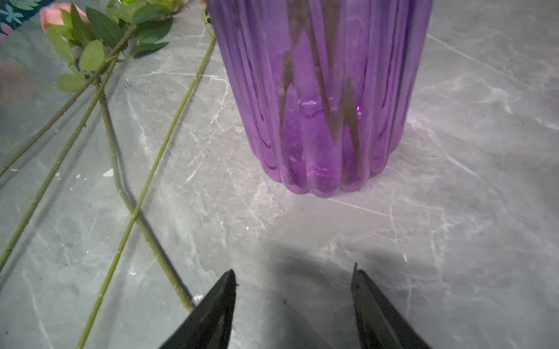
**For the slowest grab of the big leaf located at (92, 58), should the gripper parked at the right or left edge of the picture be used?**
right

**In a re-render with exponential distance fog, which would show weaker contrast, the purple vase located at (321, 61) or the big leaf located at (92, 58)?**
the big leaf

**A speaker who always confuses left and right asks for 'the left one' of the big leaf located at (92, 58) and the purple vase located at (321, 61) in this picture. Which do they actually want, the purple vase located at (321, 61) or the big leaf located at (92, 58)?**
the purple vase

**If a photographer sorted just the purple vase located at (321, 61) and the big leaf located at (92, 58) into near and far layers, would the big leaf located at (92, 58) go in the foreground or the background?**
the background

